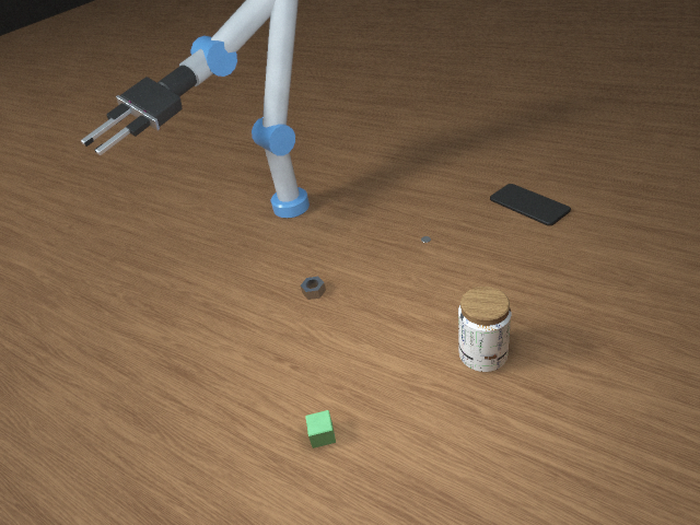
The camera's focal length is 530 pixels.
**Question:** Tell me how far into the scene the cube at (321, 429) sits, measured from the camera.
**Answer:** 71.8 cm

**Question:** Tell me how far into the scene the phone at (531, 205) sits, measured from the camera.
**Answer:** 107.5 cm

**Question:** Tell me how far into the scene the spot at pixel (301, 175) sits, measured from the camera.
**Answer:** 131.1 cm

